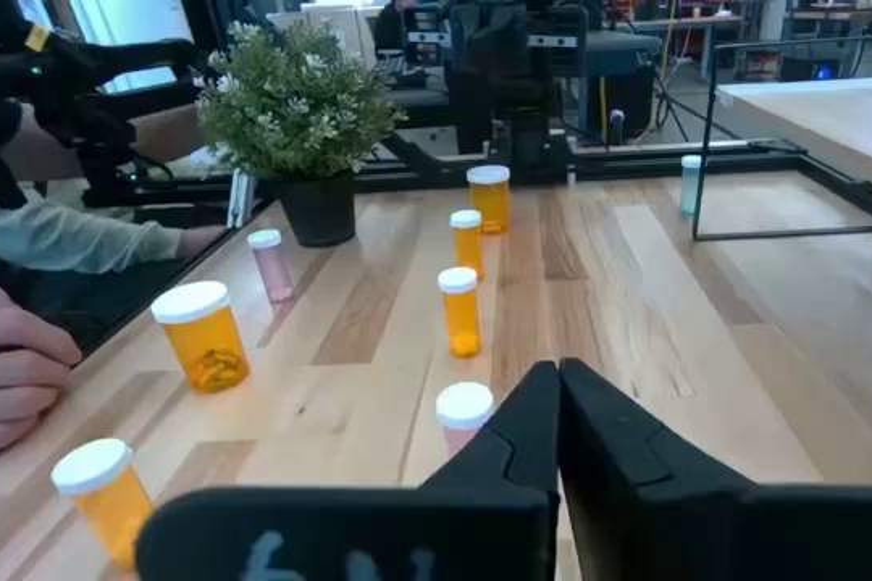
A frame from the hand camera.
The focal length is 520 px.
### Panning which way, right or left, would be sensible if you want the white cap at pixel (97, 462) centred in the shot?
left

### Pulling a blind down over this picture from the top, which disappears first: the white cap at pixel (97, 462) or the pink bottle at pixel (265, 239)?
the pink bottle

